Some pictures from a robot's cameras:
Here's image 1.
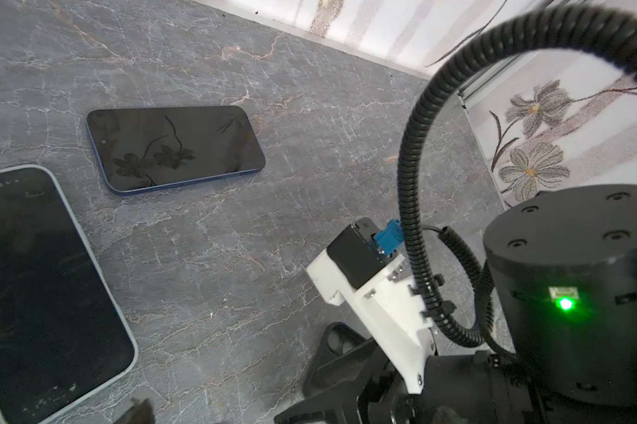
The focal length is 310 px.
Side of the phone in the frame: left.
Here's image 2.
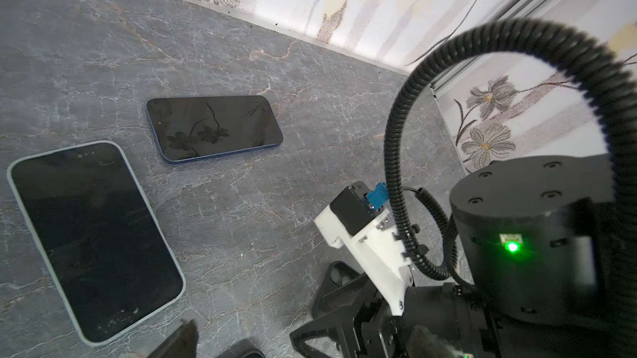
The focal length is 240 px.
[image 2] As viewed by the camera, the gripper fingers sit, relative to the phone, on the right.
